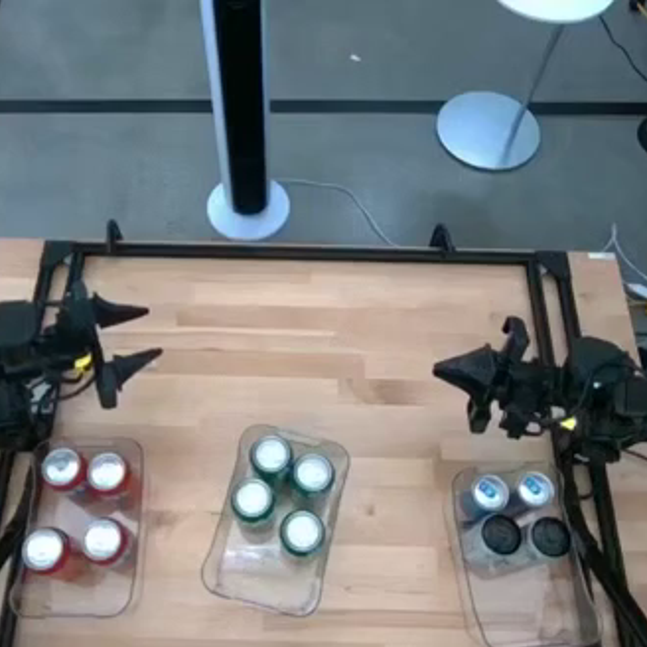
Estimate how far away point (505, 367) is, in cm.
81.8
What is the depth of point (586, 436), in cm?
91.5
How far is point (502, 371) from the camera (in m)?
0.822
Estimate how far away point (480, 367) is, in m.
0.833
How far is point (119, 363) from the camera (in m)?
0.823
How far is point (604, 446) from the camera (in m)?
0.911
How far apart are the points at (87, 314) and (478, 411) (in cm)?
55.1
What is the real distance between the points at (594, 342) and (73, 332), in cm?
64.4
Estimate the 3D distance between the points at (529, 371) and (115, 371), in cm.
54.7
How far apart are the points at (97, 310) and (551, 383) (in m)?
0.623
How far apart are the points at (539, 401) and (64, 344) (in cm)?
62.8
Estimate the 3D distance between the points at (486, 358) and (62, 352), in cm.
55.6
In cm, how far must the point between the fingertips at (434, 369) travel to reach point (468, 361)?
4.6
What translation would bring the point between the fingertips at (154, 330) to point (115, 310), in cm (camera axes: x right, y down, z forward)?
-5.3, -2.7, -1.1
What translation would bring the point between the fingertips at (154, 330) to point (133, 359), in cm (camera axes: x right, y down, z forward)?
-2.0, 4.1, -4.5
